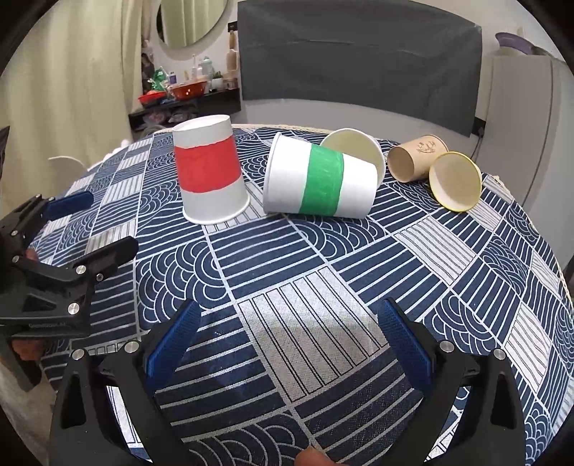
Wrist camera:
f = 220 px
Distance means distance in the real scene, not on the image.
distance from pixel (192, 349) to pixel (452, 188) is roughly 12.5 inches
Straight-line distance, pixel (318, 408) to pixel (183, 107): 48.0 inches.
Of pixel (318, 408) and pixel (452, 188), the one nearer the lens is pixel (318, 408).
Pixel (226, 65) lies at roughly 33.8 inches from the camera.
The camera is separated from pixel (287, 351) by 4.5 inches.
